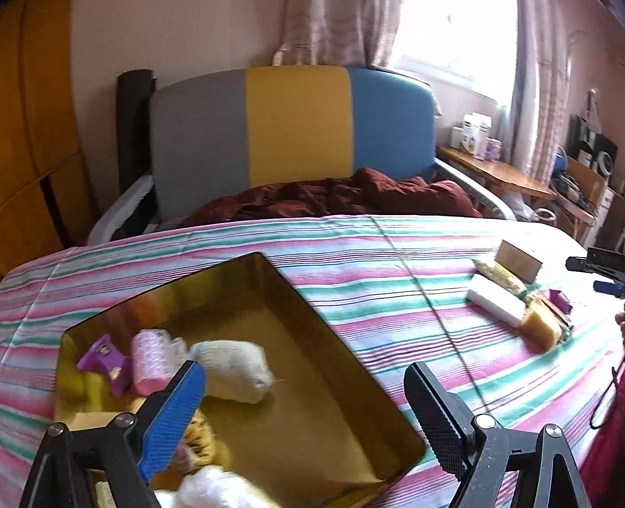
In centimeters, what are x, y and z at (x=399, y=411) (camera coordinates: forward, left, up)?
(16.3, -6.4, -11.0)

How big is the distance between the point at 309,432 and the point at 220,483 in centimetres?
9.5

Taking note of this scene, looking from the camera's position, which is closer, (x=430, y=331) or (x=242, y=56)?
(x=430, y=331)

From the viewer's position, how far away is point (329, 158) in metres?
0.96

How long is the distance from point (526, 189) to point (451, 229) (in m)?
0.79

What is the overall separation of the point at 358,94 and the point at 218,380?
1.03m

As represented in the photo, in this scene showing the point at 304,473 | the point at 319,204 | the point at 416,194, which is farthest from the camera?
the point at 319,204

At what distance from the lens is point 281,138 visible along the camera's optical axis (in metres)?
0.91

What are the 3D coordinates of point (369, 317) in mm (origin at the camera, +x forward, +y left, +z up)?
(308, -67, -73)

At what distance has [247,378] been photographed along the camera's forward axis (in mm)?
201

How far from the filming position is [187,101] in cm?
81.2

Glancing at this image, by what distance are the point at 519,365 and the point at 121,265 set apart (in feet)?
2.04

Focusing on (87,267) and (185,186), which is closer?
(87,267)

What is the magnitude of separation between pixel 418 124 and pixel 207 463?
1188 millimetres

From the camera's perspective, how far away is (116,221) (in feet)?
2.01

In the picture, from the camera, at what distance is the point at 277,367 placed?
251mm

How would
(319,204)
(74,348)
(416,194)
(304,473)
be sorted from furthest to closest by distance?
(319,204), (416,194), (74,348), (304,473)

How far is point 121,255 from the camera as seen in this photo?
41.9cm

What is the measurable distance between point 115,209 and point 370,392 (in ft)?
2.67

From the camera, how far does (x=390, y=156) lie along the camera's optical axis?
0.99 m

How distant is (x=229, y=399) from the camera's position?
21.9 cm

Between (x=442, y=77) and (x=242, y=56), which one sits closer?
(x=242, y=56)

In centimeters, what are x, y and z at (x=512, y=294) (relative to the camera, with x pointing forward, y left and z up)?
(34.1, -31.6, -5.2)
